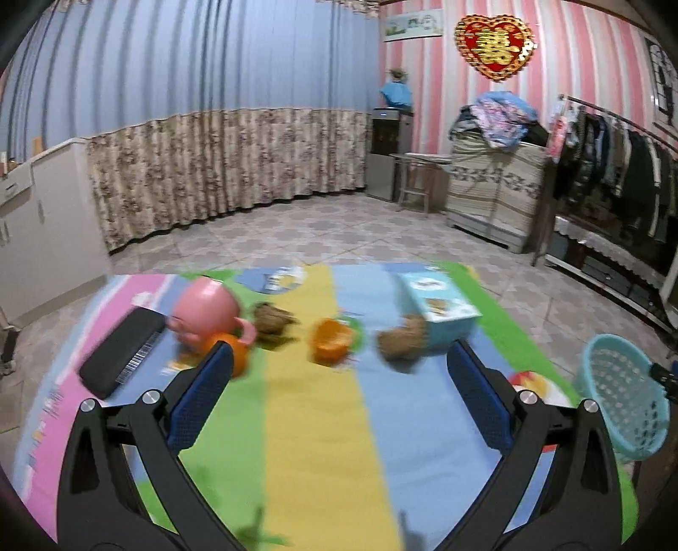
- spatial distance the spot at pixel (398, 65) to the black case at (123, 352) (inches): 131.1
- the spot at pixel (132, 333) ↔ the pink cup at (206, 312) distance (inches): 5.6
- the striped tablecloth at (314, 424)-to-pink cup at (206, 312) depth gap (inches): 1.6
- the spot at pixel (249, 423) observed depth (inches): 7.9
